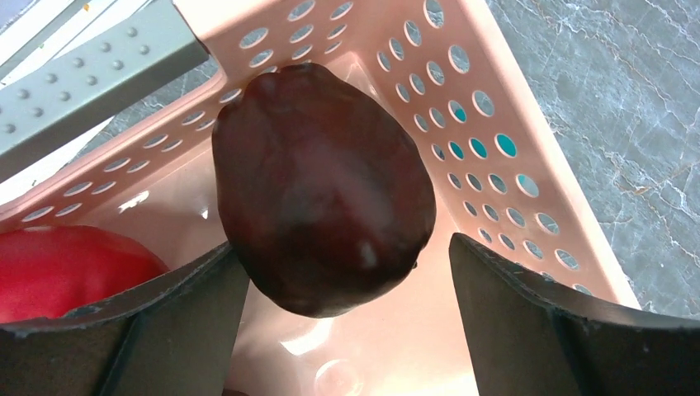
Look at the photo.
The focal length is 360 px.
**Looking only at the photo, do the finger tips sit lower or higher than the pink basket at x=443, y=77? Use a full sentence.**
In the photo, the finger tips appear lower than the pink basket at x=443, y=77.

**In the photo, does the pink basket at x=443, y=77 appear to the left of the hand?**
nope

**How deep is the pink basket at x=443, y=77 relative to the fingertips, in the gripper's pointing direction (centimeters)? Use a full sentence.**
Moving straight along its axis, the tool tip reaches the level of the pink basket at x=443, y=77 after 2.8 cm.

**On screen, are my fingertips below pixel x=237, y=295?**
Nope.

